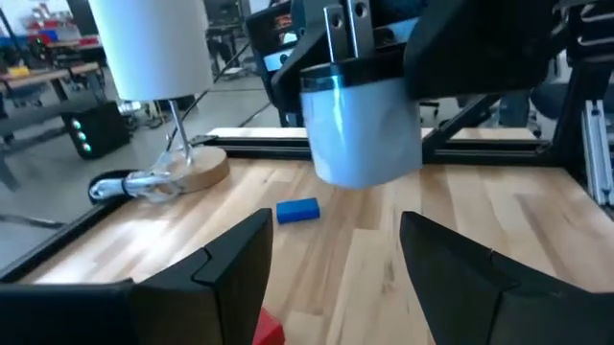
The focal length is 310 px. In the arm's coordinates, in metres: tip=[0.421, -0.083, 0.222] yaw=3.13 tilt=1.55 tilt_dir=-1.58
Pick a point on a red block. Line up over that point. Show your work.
Red block: pixel (270, 330)
Where the gripper would land: (337, 229)
Gap right in the image ≈ -0.048 m
Gap up in the image ≈ 0.111 m, ignoring height (the point only appears below the landing spot because of the viewpoint)
Image right, in the arm's axes = (cos(yaw), sin(yaw)) = (cos(3.13), sin(3.13)) = (-1.000, 0.012)
Image up, in the arm's axes = (-sin(yaw), cos(yaw)) = (-0.012, -1.000)
Move = gap right × image right + gap up × image up = -0.048 × (-1.000, 0.012) + 0.111 × (-0.012, -1.000) = (0.047, -0.112) m
New position = tip + move = (0.421, -0.083) + (0.047, -0.112) = (0.468, -0.195) m
Length of the move = √(0.047² + (-0.112)²) = 0.121 m
Already lined up (within 0.02 m)? 0.121 ≥ 0.02, so no
